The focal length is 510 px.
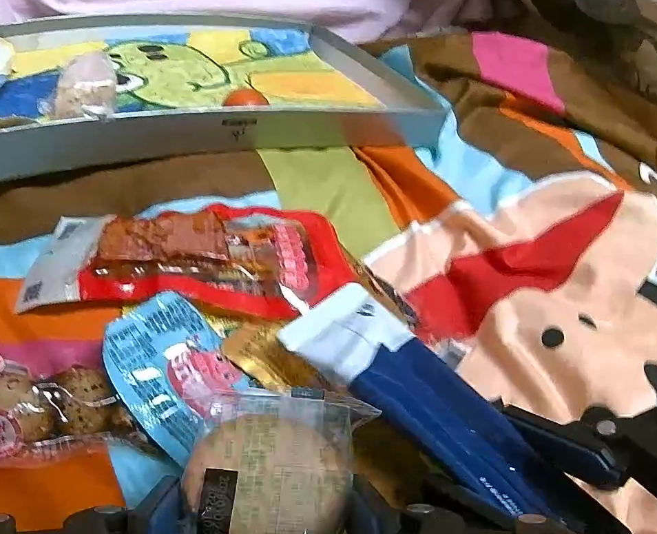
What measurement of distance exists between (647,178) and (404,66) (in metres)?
0.275

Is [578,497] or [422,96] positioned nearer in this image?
[578,497]

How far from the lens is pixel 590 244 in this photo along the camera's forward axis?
1.091ft

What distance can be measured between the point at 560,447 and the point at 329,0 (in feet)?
1.775

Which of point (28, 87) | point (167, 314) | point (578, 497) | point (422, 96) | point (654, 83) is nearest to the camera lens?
point (578, 497)

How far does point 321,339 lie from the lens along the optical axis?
0.203 meters

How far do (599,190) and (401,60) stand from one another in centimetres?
22.2

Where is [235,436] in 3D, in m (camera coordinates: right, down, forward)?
(-0.026, 0.047, 0.138)

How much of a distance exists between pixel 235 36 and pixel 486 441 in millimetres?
477

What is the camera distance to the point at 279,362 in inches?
8.59

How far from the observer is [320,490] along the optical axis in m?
0.128

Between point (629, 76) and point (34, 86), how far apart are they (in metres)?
0.603

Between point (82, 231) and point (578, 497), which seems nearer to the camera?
point (578, 497)

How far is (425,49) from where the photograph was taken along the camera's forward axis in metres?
0.465

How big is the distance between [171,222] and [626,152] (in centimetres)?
46.8

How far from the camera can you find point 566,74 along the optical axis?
1.563 feet

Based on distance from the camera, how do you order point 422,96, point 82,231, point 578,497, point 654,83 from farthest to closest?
point 654,83
point 422,96
point 82,231
point 578,497

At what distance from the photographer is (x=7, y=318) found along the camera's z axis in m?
0.200

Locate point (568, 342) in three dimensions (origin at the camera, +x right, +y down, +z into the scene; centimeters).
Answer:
(13.4, 3.6, 26.3)

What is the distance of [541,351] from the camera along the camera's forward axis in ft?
0.876

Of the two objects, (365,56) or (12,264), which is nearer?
(12,264)

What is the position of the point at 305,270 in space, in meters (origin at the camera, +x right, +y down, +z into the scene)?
(-0.011, 0.002, 0.249)

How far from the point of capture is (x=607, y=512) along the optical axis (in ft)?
0.487
